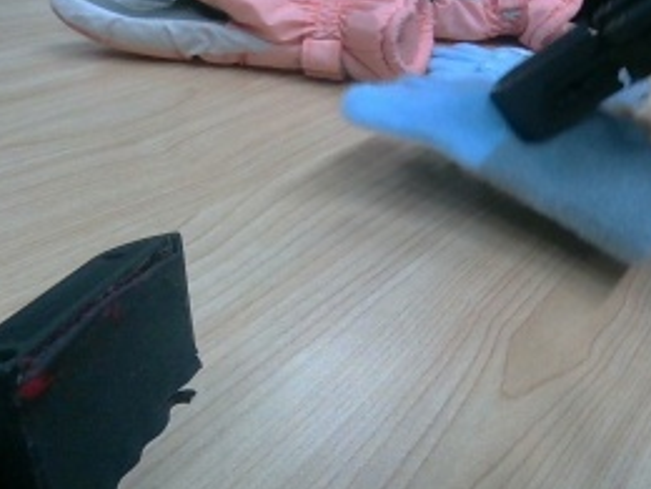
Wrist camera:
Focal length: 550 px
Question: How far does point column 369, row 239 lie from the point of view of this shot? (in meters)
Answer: 0.203 meters

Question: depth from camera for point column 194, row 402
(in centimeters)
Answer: 14.9 centimeters

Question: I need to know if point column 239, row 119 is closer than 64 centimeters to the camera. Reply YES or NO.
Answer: YES

